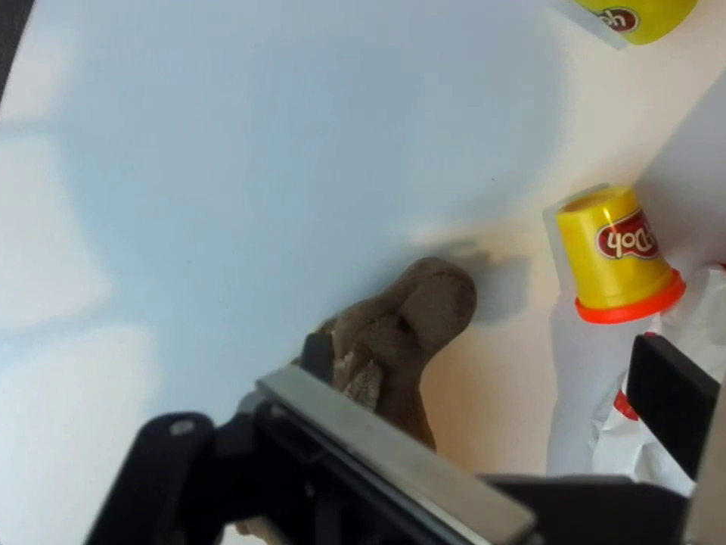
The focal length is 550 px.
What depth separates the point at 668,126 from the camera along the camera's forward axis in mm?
283

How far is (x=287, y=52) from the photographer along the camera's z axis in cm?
26.1

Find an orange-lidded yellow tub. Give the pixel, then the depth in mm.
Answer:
(615,257), 258 mm

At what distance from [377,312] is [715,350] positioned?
160mm

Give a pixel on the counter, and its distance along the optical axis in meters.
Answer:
(194,190), 0.275 meters

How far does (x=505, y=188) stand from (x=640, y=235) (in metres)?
0.07

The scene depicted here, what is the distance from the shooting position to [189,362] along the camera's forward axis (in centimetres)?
30.0

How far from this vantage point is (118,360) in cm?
29.6

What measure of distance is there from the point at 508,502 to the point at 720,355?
0.23 metres

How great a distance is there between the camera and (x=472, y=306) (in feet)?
0.83

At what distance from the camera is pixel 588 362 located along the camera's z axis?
31.8 cm

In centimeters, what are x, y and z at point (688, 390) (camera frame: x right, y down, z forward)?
(7.8, 2.9, 13.1)

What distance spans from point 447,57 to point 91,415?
262mm

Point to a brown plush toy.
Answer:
(415, 325)

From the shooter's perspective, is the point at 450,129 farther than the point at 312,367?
Yes

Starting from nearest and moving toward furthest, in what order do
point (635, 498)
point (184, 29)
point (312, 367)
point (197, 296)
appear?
point (635, 498), point (312, 367), point (184, 29), point (197, 296)

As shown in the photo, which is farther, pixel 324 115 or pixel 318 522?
pixel 324 115

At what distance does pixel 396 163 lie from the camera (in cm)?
27.9

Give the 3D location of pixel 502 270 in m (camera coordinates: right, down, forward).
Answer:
(0.076, -0.001, 0.299)

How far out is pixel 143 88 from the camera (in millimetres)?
261
